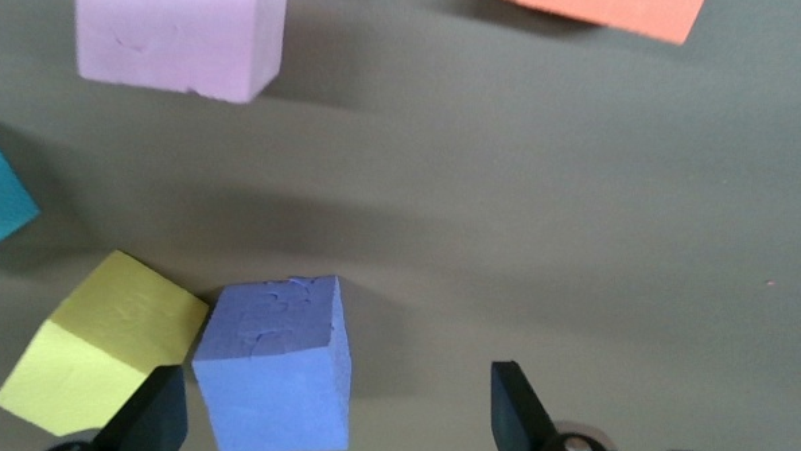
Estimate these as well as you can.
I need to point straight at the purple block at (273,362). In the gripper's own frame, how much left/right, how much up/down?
Shift 31 mm to the left and 26 mm down.
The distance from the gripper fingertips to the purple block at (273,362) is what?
Around 71 mm, I'd say.
